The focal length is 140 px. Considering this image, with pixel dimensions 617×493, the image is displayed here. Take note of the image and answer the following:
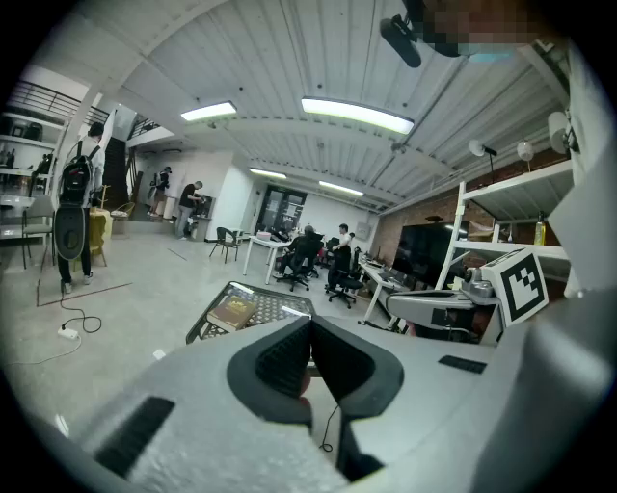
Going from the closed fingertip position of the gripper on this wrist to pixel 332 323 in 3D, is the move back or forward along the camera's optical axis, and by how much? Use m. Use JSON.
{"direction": "back", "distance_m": 0.022}

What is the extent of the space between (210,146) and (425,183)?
5.75m

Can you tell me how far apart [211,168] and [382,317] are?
19.018 feet

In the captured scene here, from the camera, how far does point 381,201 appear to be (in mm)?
4306

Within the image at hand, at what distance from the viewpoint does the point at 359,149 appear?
2.41 metres

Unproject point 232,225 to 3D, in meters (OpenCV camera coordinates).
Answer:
(-2.540, -0.649, 4.633)

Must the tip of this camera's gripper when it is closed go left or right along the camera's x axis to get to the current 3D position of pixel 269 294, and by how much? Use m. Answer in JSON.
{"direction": "left", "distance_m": 0.278}

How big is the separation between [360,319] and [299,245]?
5.492ft

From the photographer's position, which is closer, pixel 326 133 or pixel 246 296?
pixel 246 296

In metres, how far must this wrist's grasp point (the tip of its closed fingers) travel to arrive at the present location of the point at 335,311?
2.48

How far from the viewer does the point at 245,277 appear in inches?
99.77

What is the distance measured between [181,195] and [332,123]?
3844mm

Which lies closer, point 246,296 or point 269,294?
point 246,296

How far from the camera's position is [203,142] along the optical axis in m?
3.12

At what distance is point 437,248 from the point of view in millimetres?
1264

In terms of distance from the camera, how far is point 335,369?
74 mm

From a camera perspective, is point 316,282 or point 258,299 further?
point 316,282

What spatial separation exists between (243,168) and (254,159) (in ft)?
1.55

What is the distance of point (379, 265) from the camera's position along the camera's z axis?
325.4 centimetres

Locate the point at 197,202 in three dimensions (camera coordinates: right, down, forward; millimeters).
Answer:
(-3188, -1223, 3544)

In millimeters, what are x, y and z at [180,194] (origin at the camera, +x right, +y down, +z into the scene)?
(-4131, -1664, 3726)

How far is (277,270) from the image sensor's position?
343.1 cm

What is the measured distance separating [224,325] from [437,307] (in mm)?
685

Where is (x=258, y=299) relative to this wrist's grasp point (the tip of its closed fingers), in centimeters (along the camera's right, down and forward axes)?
(-31.9, 30.3, 76.8)

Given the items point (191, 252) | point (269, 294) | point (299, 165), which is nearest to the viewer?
point (269, 294)

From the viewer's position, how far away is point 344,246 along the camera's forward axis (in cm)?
284.3

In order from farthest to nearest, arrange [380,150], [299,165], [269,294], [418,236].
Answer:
[299,165] → [380,150] → [418,236] → [269,294]
